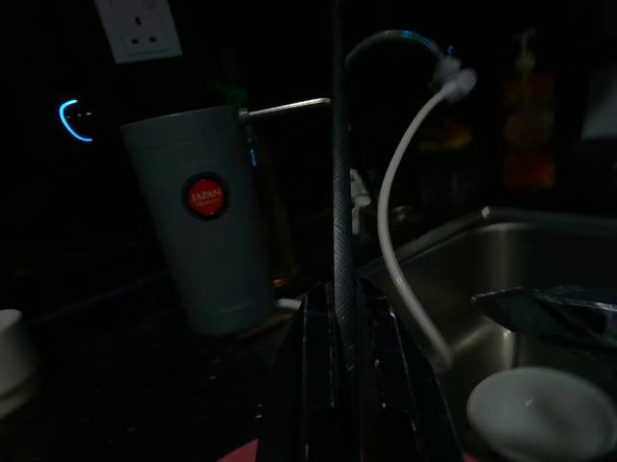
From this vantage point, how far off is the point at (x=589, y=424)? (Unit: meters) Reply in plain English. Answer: The depth of the point at (x=589, y=424) is 0.428 meters.
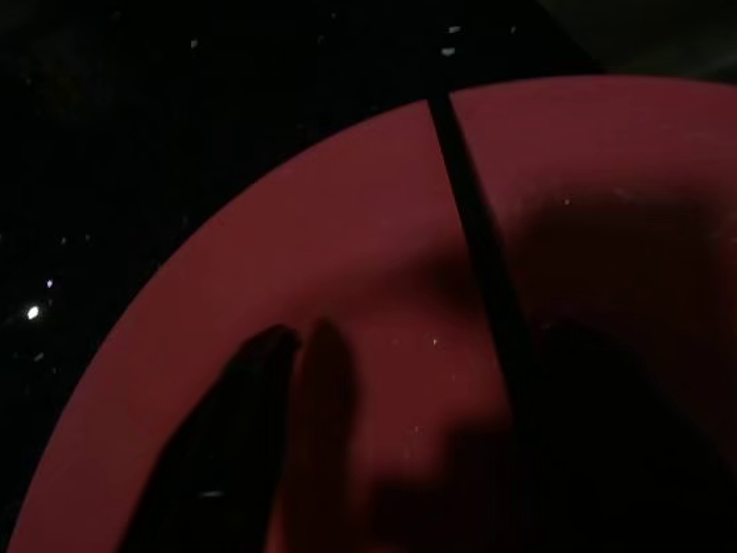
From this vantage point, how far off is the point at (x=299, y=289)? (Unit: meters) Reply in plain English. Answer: The depth of the point at (x=299, y=289) is 0.136 meters.
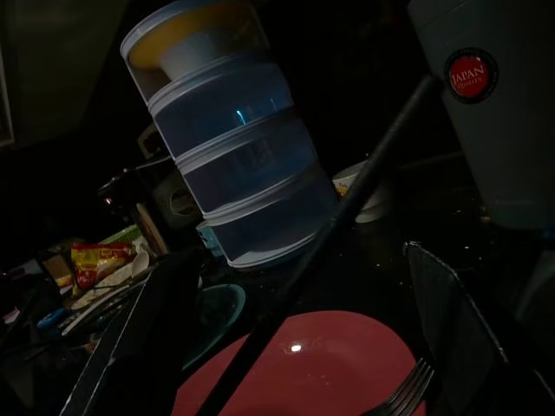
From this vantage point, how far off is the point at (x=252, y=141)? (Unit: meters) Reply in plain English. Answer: The depth of the point at (x=252, y=141) is 0.574 meters.
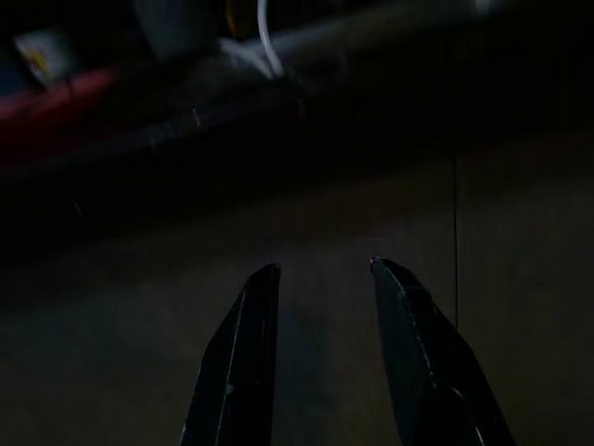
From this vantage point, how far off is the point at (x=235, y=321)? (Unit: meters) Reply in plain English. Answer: The depth of the point at (x=235, y=321) is 0.080 meters.
